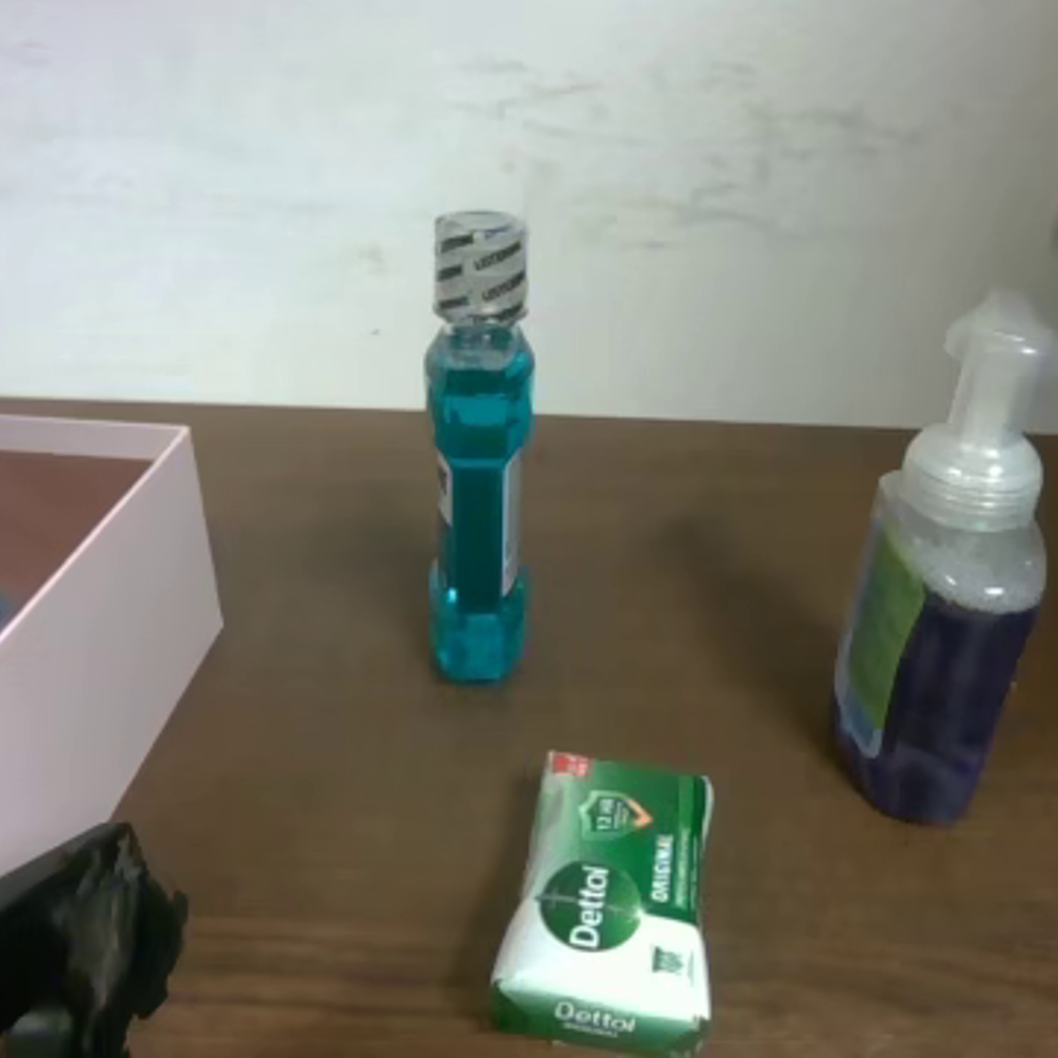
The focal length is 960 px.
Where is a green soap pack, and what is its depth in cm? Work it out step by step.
Pixel: (601, 971)
Endpoints: (523, 890), (697, 920)
Apparent size = √((697 − 523)² + (920 − 890)²) = 177 px
Actual size ≈ 4.8 cm
Depth = focal length × actual size / apparent size = 960 × 4.8 / 177 = 26.0 cm
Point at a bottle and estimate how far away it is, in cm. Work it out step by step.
Pixel: (953, 577)
Endpoints: (870, 535), (1044, 577)
Apparent size = √((1044 − 870)² + (577 − 535)²) = 179 px
Actual size ≈ 5.5 cm
Depth = focal length × actual size / apparent size = 960 × 5.5 / 179 = 29.5 cm
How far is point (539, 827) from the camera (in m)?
0.283
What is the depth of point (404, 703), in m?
0.372
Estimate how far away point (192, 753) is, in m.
0.341
